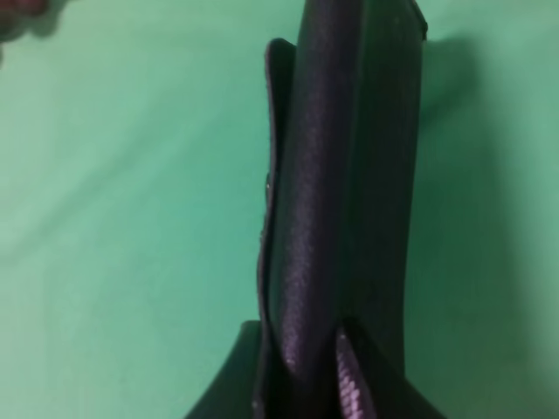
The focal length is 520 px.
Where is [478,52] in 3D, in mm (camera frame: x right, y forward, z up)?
(76, 202, 61)

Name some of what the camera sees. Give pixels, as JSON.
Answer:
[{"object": "case", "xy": [340, 175]}]

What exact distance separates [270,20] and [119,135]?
0.084 m

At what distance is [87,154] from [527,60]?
0.609 feet

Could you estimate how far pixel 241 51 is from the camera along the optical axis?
23.1 cm

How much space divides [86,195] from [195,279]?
65 millimetres

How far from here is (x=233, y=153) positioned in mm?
220

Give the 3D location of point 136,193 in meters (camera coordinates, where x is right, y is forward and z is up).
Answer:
(-0.061, 0.227, 0.009)

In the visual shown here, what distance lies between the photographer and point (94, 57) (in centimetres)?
25.0

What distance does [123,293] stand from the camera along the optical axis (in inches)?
8.54

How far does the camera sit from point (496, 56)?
0.659 ft

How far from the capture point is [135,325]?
21.2cm

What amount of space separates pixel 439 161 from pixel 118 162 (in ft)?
0.445

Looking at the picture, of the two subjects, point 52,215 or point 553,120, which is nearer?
point 553,120

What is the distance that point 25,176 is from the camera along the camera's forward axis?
0.243m

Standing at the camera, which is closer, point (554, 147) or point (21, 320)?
point (554, 147)

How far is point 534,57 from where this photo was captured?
0.198 meters

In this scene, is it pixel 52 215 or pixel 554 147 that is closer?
pixel 554 147
